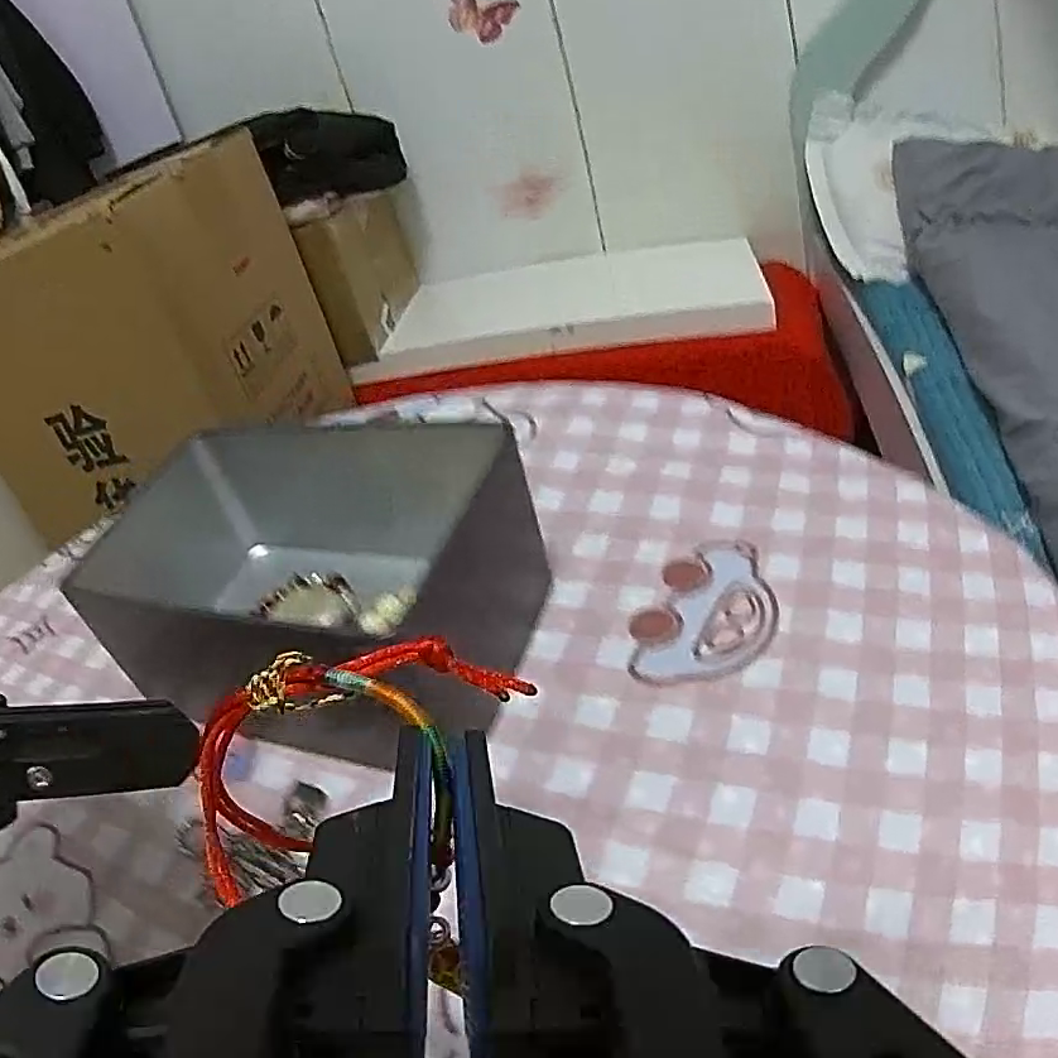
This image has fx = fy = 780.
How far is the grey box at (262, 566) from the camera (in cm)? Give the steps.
True size ≈ 16.1 cm
Edge pixels: (68, 598), (537, 523)
Size in the image = √((537 - 68)² + (598 - 523)²) = 475 px
Distance from the camera = focal length × true size / size in the image = 780 × 16.1 / 475 = 26.4 cm
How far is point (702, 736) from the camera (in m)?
0.215
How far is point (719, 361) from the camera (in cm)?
106.5
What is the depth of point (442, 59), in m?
1.151
